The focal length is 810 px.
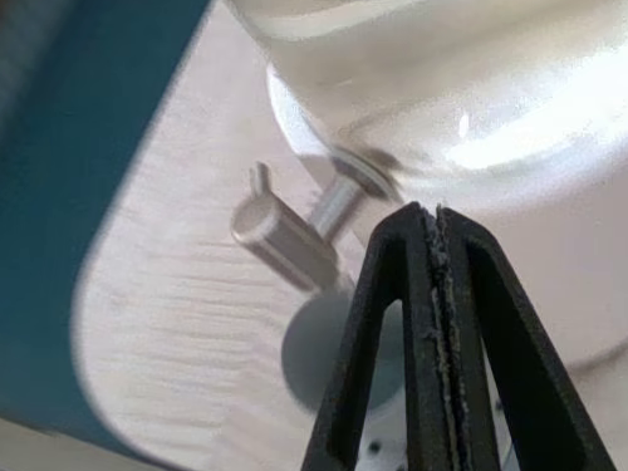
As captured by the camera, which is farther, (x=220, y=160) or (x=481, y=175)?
(x=220, y=160)

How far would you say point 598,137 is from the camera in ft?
1.050

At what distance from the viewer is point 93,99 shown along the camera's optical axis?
1264 mm

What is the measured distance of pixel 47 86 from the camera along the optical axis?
52.18 inches

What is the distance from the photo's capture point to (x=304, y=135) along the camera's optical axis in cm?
38.1

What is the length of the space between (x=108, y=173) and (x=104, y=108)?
0.129 m

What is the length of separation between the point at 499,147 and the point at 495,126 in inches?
0.40

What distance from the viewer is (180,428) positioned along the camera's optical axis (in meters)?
0.603

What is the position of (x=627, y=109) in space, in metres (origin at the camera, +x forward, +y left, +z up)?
(0.319, -0.124, 0.050)

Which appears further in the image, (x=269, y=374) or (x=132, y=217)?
(x=132, y=217)

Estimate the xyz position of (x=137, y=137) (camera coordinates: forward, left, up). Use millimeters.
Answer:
(1188, 255, 140)

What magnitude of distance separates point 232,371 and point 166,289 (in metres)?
0.101

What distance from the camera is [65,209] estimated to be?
117.6 cm

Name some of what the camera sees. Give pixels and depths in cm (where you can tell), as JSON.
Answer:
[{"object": "dispenser tap", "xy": [290, 236], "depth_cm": 34.7}, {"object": "cup", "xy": [318, 351]}]

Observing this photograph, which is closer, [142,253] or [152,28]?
[142,253]

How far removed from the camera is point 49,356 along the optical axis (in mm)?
1064

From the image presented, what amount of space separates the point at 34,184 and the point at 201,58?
0.562 m

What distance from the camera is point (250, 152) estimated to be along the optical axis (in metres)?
0.695
